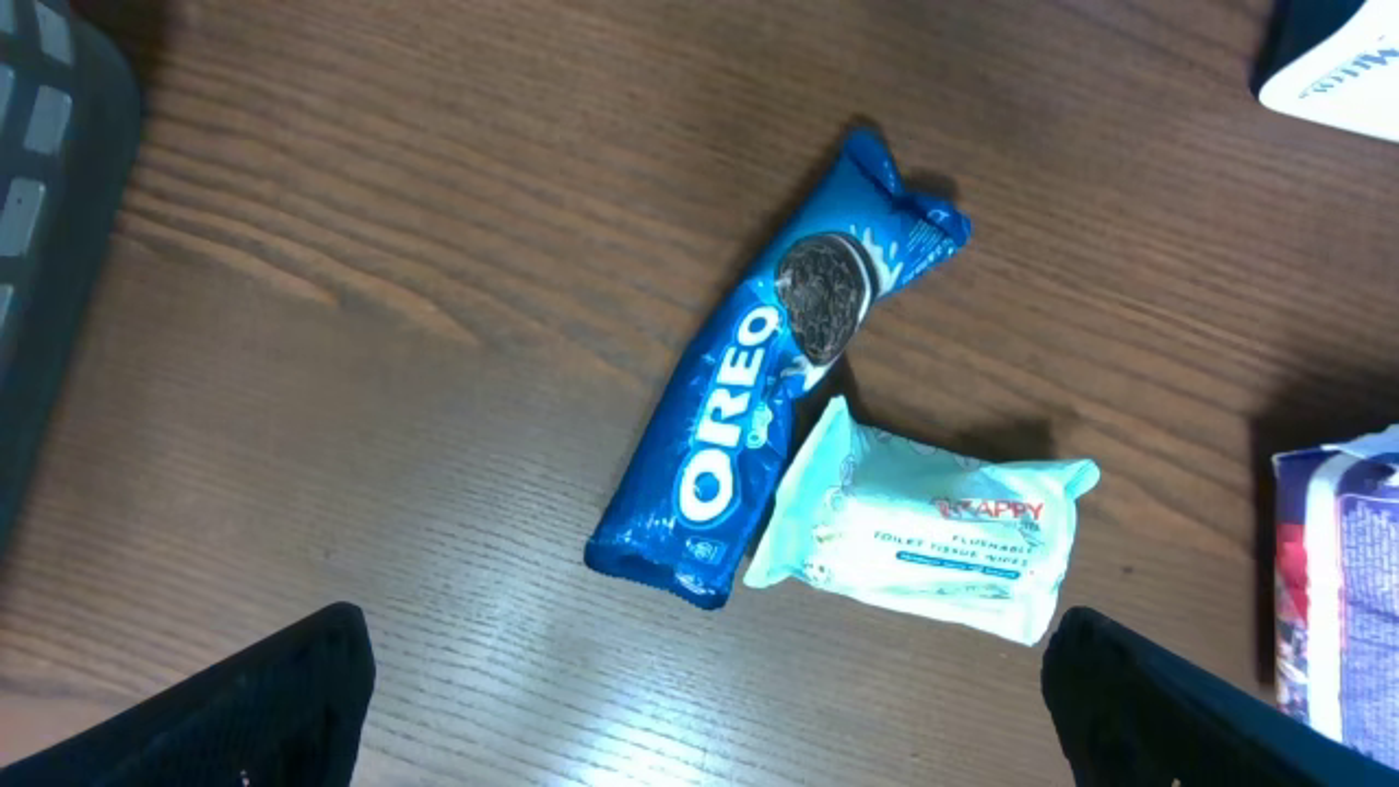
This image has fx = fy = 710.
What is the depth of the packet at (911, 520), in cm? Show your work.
Real size ~ 11.2 cm
Endpoints: (778, 487), (1068, 560)
Size in pixels = sqrt((1068 - 778)**2 + (560 - 487)**2) = 299 px
Depth = focal length * real size / size in pixels = 710 * 11.2 / 299 = 26.6 cm
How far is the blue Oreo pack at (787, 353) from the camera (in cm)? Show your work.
Real size ~ 18.7 cm
Endpoints: (635, 581), (901, 183)
Size in pixels = sqrt((901 - 635)**2 + (581 - 183)**2) = 479 px
Depth = focal length * real size / size in pixels = 710 * 18.7 / 479 = 27.7 cm
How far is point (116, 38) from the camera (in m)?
0.28
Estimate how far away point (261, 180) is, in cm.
28.6
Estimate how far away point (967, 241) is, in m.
0.27
